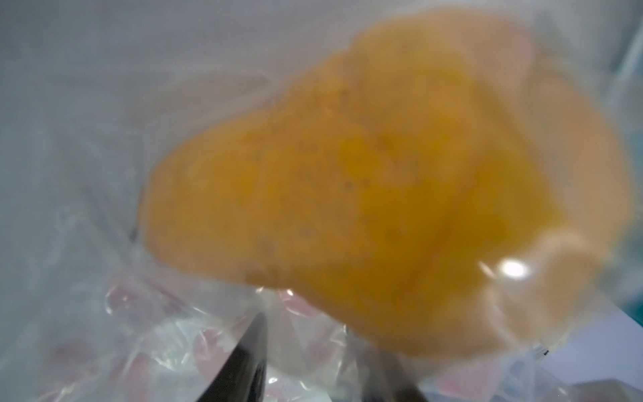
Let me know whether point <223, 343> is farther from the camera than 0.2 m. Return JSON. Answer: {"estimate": false}
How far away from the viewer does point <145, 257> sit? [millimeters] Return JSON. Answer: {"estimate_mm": 74}
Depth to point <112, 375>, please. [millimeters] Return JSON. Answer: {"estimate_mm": 86}
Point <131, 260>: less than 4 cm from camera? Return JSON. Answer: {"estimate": false}
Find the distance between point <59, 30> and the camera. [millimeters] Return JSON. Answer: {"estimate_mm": 47}
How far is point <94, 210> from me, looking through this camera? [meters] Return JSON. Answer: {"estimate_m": 0.062}
